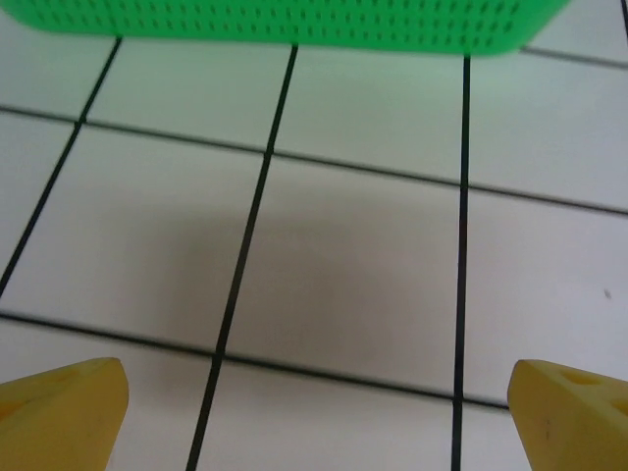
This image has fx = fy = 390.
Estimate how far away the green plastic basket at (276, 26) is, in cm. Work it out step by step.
Physical size: about 27.4 cm
Opposite edges: (33, 27), (543, 27)
Apparent size = 543 - 33 = 510 px
Distance from the camera = focal length * physical size / apparent size = 390 * 27.4 / 510 = 21.0 cm
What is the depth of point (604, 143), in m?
0.206
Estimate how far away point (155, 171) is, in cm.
19.0
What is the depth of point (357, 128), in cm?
20.4
